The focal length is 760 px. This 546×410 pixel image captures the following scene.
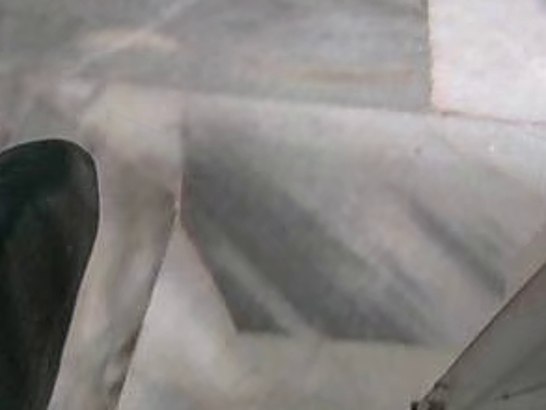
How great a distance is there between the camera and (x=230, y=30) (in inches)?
38.65

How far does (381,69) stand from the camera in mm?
965

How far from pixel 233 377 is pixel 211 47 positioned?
426 mm

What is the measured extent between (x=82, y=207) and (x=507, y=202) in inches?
32.92

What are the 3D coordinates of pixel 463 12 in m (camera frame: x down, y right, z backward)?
(-0.269, 0.265, -1.028)

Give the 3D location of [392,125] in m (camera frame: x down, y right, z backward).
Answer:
(-0.098, 0.147, -0.922)

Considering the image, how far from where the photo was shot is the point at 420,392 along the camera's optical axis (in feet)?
2.497

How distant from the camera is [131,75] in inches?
36.77

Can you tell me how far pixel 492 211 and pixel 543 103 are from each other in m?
0.186

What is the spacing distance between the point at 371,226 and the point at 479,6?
15.58 inches

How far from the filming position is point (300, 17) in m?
1.002

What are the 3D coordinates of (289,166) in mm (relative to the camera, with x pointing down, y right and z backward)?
(-46, 20, -884)

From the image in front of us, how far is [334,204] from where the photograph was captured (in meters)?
0.862

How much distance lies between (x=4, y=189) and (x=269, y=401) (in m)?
0.696

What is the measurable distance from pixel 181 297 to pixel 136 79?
0.963ft

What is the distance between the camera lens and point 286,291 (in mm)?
808

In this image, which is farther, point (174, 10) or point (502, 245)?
point (174, 10)

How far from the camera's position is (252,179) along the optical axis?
2.861 feet

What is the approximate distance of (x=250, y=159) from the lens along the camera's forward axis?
88.5 centimetres
